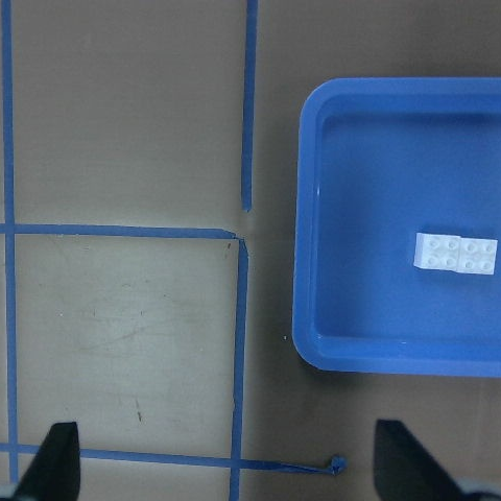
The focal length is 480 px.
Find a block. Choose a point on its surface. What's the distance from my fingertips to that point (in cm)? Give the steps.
Where the fingertips would meet: at (229, 425), depth ≈ 16.0 cm
Block: at (437, 251), depth ≈ 44.5 cm
Ahead = object depth - fingertip depth = 44.5 - 16.0 = 28.5 cm
Right of the fingertips ≈ 21.4 cm
Down from the fingertips ≈ -5.7 cm
Distance = sqrt(ahead^2 + right^2 + down^2) = sqrt(28.5^2 + 21.4^2 + (-5.7)^2) = 36.1 cm
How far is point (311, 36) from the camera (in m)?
0.456
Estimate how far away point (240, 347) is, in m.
0.494
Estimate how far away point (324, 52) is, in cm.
45.6
